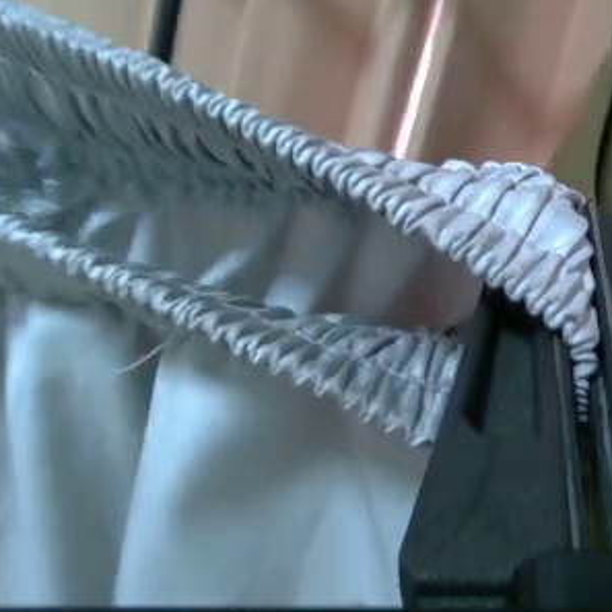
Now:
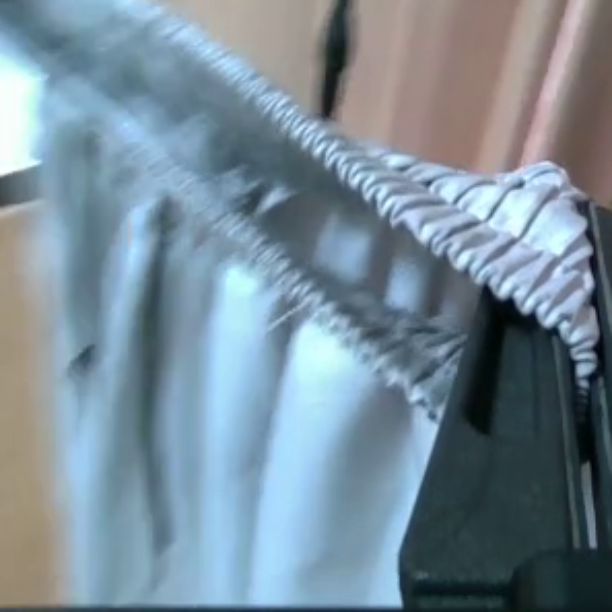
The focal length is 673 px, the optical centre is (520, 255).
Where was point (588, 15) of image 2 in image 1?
[431, 96]
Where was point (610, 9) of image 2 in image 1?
[454, 90]
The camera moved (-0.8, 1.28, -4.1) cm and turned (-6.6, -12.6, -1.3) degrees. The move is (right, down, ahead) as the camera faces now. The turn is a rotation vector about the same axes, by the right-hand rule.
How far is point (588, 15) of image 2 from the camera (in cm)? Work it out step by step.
Match in image 1: (431, 96)
Lens distortion: small
With the camera's turn undone = (431, 96) rotated by (6.6, 12.6, 1.3) degrees = (584, 12)
Parallax in x = 584 - 588 = -4 px, too small to triangulate
Depth ≈ 62.0 cm
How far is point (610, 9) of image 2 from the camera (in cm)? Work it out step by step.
Match in image 1: (454, 90)
Lens distortion: small
With the camera's turn undone = (454, 90) rotated by (6.6, 12.6, 1.3) degrees = (608, 4)
Parallax in y = 4 - 9 = -5 px, too small to triangulate
Depth ≈ 60.5 cm
